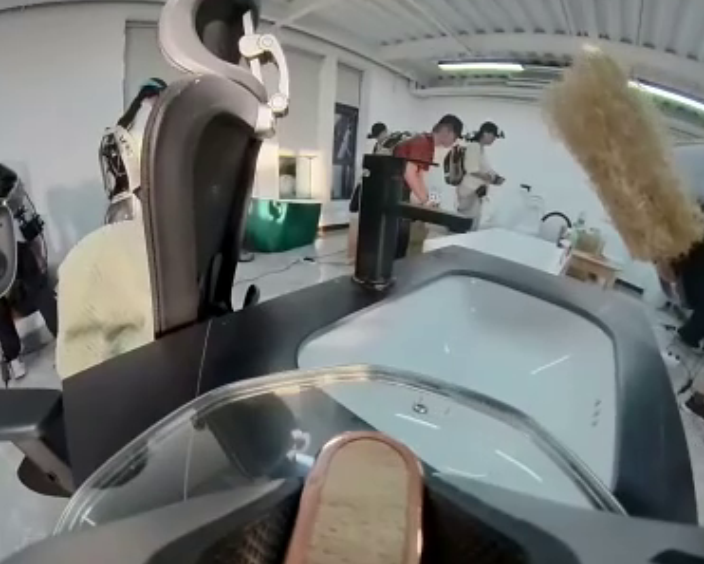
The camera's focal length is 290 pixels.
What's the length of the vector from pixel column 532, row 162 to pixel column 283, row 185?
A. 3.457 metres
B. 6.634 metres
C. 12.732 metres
A

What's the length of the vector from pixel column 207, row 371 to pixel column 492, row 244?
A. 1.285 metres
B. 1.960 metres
B

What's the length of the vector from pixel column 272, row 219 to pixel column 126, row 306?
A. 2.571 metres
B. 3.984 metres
A

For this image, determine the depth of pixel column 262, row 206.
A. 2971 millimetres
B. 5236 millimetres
A

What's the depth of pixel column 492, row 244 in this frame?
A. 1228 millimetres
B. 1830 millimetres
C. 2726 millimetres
B

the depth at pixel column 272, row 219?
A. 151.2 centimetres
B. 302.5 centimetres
B

